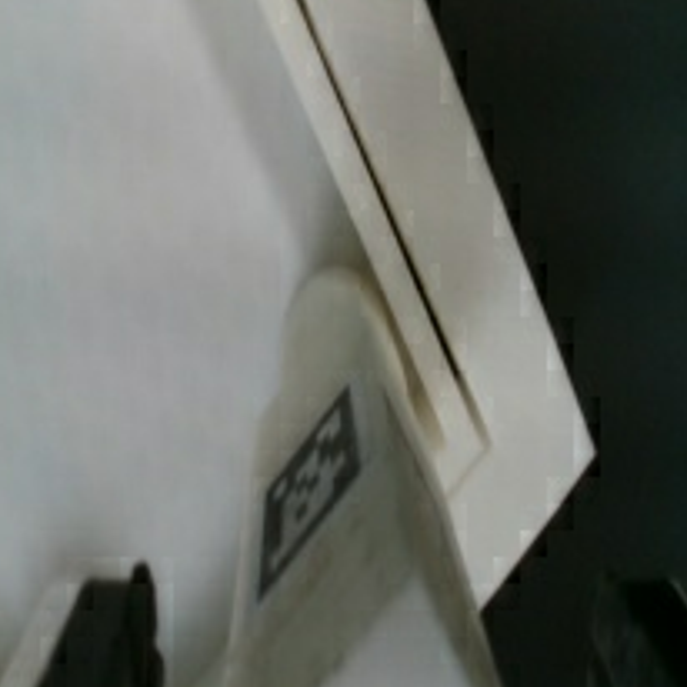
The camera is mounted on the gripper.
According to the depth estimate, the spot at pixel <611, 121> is 152 millimeters from the camera.
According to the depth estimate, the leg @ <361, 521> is 75 millimeters from the camera.
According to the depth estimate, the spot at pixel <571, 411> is 138 millimeters from the camera.
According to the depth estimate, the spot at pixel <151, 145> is 140 millimeters from the camera.
